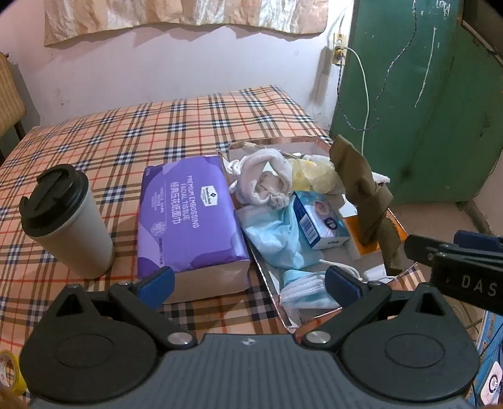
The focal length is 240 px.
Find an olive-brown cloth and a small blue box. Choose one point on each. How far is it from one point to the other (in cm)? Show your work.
Olive-brown cloth: pixel (368, 195), depth: about 23.8 cm
Small blue box: pixel (317, 220), depth: about 25.4 cm
Offset in the image plane: about 6.3 cm
Depth offset = 25.4 - 23.8 = 1.6 cm
Straight-line distance = sqrt(offset in the image plane^2 + depth offset^2) = sqrt(6.3^2 + 1.6^2) = 6.5 cm
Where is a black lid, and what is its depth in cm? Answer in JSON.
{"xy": [55, 198], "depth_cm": 14.4}
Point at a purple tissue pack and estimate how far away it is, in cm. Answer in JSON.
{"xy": [189, 214], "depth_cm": 20.8}
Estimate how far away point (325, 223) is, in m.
0.255
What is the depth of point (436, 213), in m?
0.963
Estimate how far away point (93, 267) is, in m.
0.212
